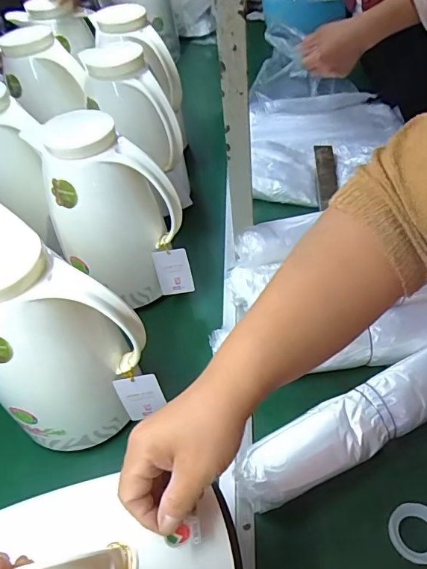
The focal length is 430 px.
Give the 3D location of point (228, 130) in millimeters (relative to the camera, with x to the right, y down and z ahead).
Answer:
(19, -181, 549)

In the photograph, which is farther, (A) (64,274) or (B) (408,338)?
(B) (408,338)

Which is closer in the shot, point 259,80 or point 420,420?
point 420,420

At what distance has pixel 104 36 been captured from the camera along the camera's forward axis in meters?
0.845

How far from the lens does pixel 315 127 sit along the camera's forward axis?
103.5 cm

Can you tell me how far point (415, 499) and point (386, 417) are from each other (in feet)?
0.301

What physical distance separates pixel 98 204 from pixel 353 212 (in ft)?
1.276

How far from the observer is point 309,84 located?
102.6cm

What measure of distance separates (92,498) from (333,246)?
11.19 inches

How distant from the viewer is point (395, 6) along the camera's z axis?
2.768ft

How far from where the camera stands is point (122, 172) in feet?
1.857

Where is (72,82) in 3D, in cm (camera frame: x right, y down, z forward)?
(-23.6, -33.5, 80.4)

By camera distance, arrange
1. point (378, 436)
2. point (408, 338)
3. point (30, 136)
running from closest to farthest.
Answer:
point (378, 436), point (408, 338), point (30, 136)

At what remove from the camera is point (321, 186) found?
827 mm

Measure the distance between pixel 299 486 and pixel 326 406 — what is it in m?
0.104

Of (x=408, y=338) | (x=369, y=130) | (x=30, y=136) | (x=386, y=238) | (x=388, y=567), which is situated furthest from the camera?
(x=369, y=130)

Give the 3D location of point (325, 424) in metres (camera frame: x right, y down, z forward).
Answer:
(0.127, 0.159, 0.461)

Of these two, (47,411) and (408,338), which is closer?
(47,411)

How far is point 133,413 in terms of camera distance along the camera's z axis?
1.670 ft

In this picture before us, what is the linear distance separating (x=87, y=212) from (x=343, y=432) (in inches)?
17.46

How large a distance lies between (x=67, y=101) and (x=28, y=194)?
8.87 inches

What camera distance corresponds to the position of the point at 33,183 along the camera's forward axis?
0.701 m

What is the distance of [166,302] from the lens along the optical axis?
0.686m
